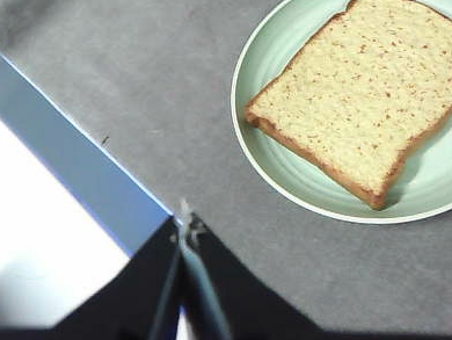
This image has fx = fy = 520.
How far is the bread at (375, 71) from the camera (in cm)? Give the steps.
Real size ≈ 14.2 cm
Edges: (310, 161), (424, 4)
Apparent size = sqrt((424 - 310)^2 + (161 - 4)^2) = 194 px
Depth = focal length * real size / apparent size = 520 * 14.2 / 194 = 38.1 cm
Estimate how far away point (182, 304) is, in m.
0.12
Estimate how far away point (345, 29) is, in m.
0.39
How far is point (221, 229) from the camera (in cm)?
38.4
